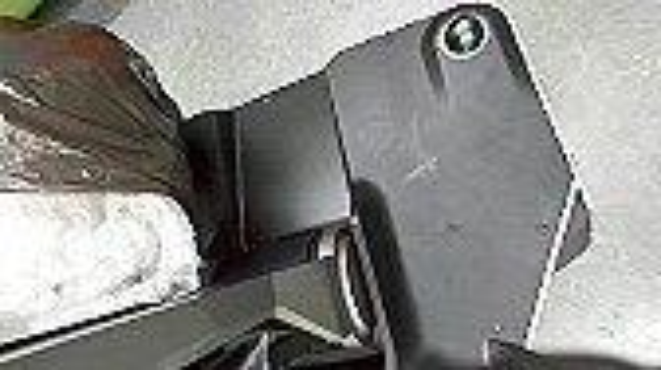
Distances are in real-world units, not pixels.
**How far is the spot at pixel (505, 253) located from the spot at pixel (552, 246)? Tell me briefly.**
Around 43 mm, point to point.

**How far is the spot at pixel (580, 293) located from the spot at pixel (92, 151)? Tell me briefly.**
Around 716 mm, point to point.

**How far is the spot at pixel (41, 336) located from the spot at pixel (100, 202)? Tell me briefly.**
Around 164 mm, point to point.

